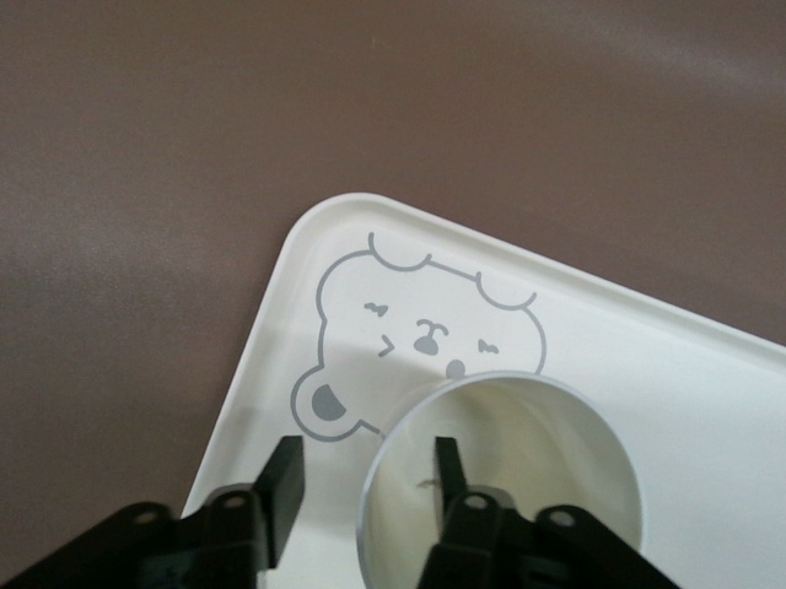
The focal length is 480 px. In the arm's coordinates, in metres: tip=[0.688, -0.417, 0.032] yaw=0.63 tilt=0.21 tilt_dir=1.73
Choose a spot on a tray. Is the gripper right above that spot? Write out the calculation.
Tray: at (391, 300)
Spot straight below the gripper: (367, 479)
Gap right in the picture ≈ 0.012 m
Gap up in the picture ≈ 0.066 m
Picture right, in the arm's axes = (cos(yaw), sin(yaw)) = (cos(0.63), sin(0.63)) = (0.808, 0.589)
Picture up, in the arm's axes = (-sin(yaw), cos(yaw)) = (-0.589, 0.808)
Move = gap right * picture right + gap up * picture up = 0.012 * (0.808, 0.589) + 0.066 * (-0.589, 0.808) = (-0.029, 0.060) m
Target = tip + move = (0.688, -0.417) + (-0.029, 0.060) = (0.659, -0.357) m
Length of the move = sqrt((-0.029)^2 + 0.060^2) = 0.067 m
Lined up (within 0.02 m)? 0.067 >= 0.02, so no
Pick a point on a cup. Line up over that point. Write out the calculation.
Cup: at (536, 442)
Spot straight below the gripper: (367, 479)
Gap right in the picture ≈ 0.065 m
Gap up in the picture ≈ 0.008 m
Picture right, in the arm's axes = (cos(yaw), sin(yaw)) = (cos(0.63), sin(0.63)) = (0.808, 0.589)
Picture up, in the arm's axes = (-sin(yaw), cos(yaw)) = (-0.589, 0.808)
Move = gap right * picture right + gap up * picture up = 0.065 * (0.808, 0.589) + 0.008 * (-0.589, 0.808) = (0.048, 0.045) m
Target = tip + move = (0.688, -0.417) + (0.048, 0.045) = (0.736, -0.372) m
Length of the move = sqrt(0.048^2 + 0.045^2) = 0.066 m
Already lined up (within 0.02 m)? 0.066 >= 0.02, so no
